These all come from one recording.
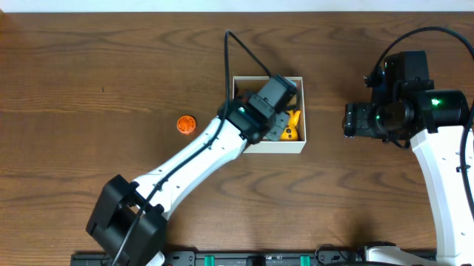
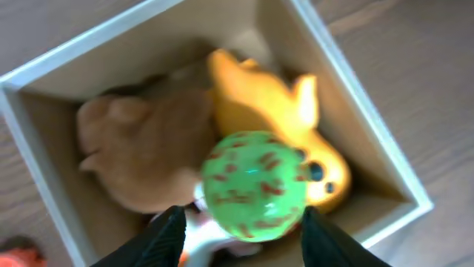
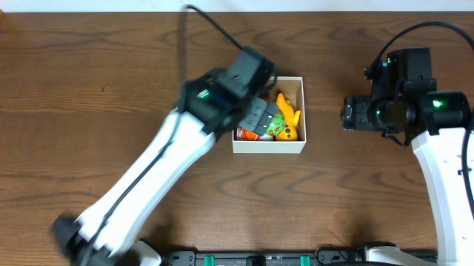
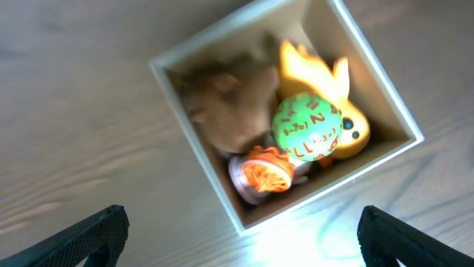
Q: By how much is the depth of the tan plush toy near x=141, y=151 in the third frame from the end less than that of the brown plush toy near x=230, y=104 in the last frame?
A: 94 millimetres
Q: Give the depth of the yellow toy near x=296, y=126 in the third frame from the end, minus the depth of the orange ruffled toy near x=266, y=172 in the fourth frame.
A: -55 millimetres
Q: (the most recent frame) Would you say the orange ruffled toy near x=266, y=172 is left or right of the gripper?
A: Right
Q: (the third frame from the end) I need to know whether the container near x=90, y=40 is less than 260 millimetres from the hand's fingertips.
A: Yes
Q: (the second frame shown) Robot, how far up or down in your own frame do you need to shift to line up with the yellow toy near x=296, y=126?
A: 1 millimetre up
